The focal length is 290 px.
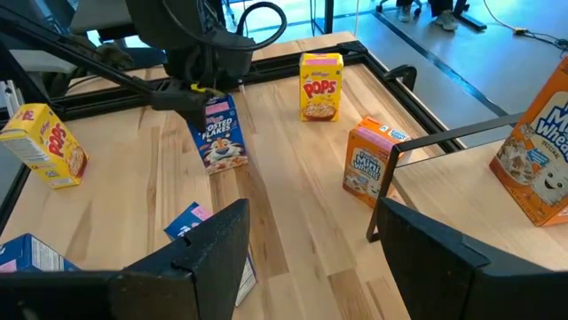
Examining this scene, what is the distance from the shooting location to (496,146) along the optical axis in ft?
1.009

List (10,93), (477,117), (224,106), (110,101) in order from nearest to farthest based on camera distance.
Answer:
(224,106) < (10,93) < (110,101) < (477,117)

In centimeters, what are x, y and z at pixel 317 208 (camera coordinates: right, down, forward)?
(4.2, 7.3, 44.1)

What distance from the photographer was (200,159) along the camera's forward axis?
0.524 meters

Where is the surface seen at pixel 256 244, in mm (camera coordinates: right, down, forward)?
(-47, 118, 404)

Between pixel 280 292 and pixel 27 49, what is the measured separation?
118.3cm

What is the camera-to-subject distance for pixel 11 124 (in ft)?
1.340

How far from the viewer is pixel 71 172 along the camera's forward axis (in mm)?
480

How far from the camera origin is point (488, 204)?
261 millimetres

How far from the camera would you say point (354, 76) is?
0.688 metres

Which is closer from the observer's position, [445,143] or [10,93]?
[445,143]

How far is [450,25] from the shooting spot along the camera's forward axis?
2723 millimetres

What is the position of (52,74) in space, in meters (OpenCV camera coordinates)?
(-0.797, -0.290, 0.957)

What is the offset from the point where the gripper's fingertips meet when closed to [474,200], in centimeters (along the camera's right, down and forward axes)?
(16.0, 1.8, 15.5)

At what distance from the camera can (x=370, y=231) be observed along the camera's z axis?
39.0cm

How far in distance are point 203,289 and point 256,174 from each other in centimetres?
43.0

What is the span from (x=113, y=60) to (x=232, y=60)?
3.566 ft

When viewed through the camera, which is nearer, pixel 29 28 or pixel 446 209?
pixel 446 209

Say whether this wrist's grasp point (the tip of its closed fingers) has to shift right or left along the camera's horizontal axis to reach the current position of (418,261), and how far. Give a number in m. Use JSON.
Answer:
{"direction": "right", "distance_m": 0.024}

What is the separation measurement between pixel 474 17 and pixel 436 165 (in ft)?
11.207

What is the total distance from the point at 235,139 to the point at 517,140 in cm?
35.7

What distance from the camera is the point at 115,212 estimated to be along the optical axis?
1.481 feet

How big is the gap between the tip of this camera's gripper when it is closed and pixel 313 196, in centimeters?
35.1

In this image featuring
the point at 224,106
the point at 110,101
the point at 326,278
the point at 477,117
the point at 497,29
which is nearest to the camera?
the point at 326,278

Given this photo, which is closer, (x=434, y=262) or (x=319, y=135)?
(x=434, y=262)

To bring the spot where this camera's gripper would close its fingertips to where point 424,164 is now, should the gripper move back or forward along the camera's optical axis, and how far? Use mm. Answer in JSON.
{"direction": "forward", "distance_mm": 187}

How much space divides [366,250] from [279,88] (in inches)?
16.54
